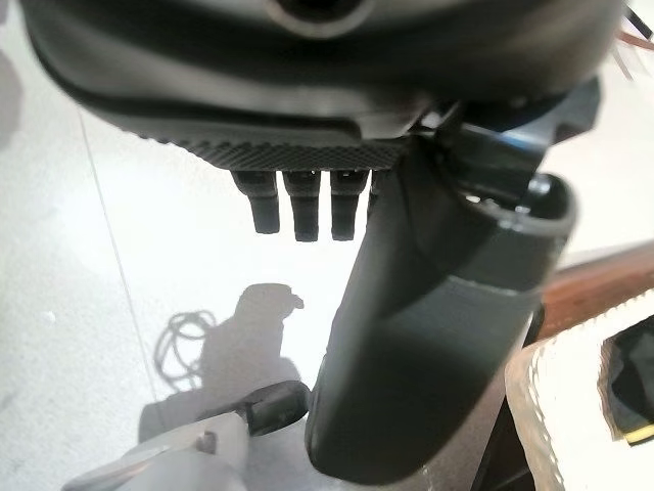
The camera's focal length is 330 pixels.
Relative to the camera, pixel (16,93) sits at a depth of 0.61 metres.
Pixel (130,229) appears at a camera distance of 0.58 metres.
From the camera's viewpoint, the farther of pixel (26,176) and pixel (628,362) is pixel (26,176).
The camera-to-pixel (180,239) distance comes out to 0.60 metres.
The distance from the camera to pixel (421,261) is 0.06 metres.
